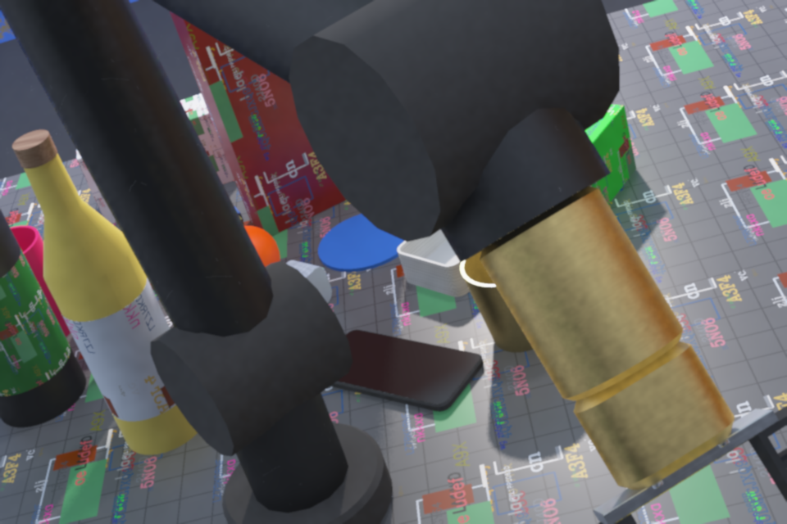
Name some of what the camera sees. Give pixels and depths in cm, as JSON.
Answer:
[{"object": "coaster", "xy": [357, 246], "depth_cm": 134.6}]

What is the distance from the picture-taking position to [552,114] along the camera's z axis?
0.56 meters

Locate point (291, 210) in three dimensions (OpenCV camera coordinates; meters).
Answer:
(-0.109, -0.055, 1.412)

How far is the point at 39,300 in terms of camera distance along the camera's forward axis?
121.3 cm

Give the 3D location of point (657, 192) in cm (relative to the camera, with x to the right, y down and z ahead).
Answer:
(25.7, -6.7, 128.9)

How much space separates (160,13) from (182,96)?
2.124 ft

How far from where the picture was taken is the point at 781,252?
1.16 metres

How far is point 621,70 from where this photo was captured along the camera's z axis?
1.51m

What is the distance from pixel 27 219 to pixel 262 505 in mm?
721

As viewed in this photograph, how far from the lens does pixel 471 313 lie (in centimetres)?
120.7

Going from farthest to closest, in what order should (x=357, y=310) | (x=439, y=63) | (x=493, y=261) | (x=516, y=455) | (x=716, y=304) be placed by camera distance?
(x=357, y=310) > (x=716, y=304) > (x=516, y=455) > (x=493, y=261) > (x=439, y=63)

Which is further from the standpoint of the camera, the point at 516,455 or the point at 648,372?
the point at 516,455

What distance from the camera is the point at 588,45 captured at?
56.6 centimetres

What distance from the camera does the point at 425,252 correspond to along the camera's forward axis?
1.29m

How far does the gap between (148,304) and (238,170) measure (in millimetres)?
312

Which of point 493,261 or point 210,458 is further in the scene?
point 210,458

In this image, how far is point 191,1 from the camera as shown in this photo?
2.136 feet

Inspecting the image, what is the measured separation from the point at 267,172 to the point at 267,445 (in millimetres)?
478
